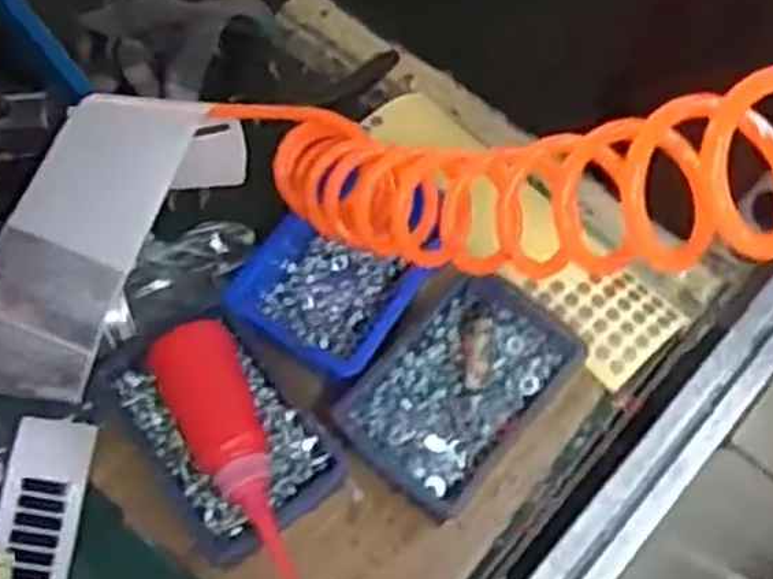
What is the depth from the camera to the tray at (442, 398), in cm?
62.1
